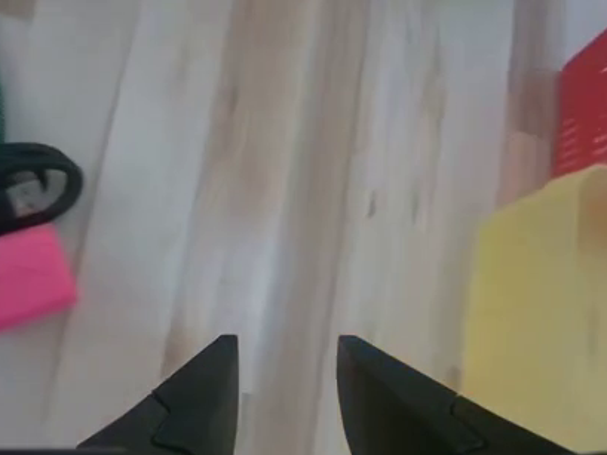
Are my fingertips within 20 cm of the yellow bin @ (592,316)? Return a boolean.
false

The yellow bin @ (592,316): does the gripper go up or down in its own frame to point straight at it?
down

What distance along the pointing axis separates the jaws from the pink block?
about 6.5 cm

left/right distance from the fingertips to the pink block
9.5 cm to the left

